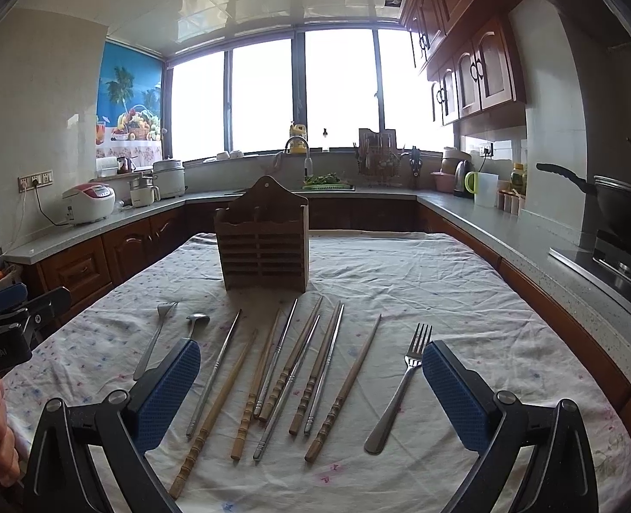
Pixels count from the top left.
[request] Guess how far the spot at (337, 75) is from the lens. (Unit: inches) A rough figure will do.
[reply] 72
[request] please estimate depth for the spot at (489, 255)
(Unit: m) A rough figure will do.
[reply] 0.56
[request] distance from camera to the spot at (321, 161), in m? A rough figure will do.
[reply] 1.88
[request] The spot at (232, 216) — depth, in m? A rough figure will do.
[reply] 0.45
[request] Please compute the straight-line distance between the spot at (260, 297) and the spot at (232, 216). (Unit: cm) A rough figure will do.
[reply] 15
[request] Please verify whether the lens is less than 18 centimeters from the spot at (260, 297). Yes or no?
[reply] No.
